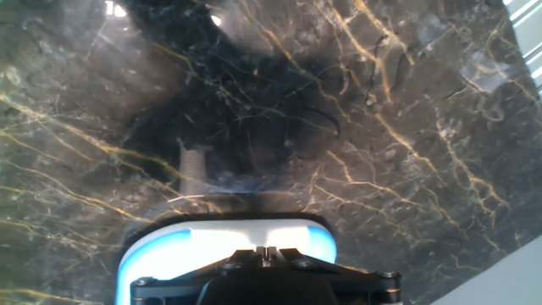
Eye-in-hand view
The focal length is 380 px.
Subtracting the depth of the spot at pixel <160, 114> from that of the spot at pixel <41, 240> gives 1.4 inches.
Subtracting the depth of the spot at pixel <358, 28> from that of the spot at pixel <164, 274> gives 2.1 inches.
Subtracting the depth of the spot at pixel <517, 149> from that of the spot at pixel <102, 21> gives -6.2 inches.
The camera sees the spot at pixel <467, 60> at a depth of 9.7 inches.
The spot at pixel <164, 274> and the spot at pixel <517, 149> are 11.9 inches apart.
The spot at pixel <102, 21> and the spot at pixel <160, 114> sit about 2.2 inches from each other.
